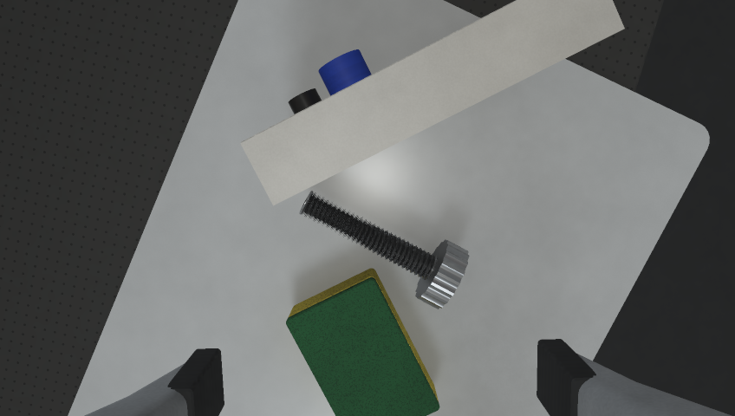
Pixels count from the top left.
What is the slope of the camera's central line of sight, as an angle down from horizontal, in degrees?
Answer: 83 deg.
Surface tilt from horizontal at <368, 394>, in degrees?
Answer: 0 deg.
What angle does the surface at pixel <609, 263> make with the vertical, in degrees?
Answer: 90 deg.
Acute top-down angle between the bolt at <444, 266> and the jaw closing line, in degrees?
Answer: 30 deg.
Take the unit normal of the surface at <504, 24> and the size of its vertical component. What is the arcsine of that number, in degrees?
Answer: 90 deg.
